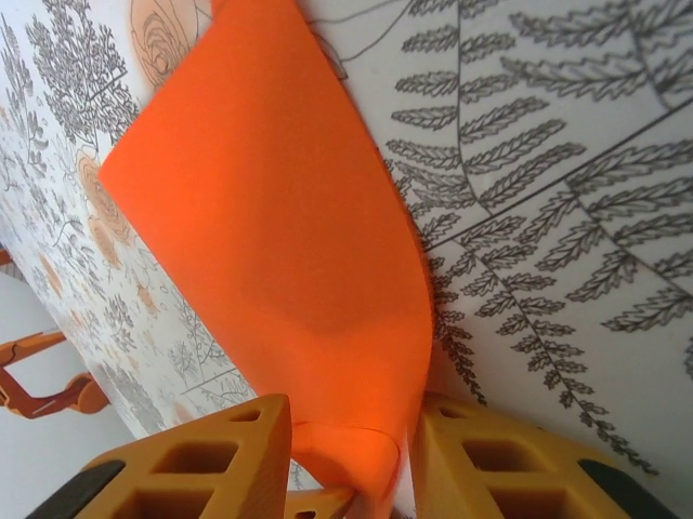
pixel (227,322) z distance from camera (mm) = 131
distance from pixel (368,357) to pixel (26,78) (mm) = 192
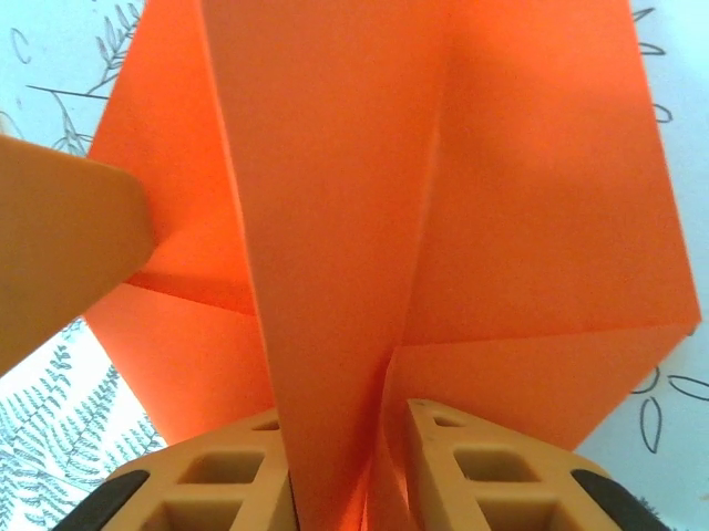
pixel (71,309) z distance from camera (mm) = 62
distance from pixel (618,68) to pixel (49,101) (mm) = 145
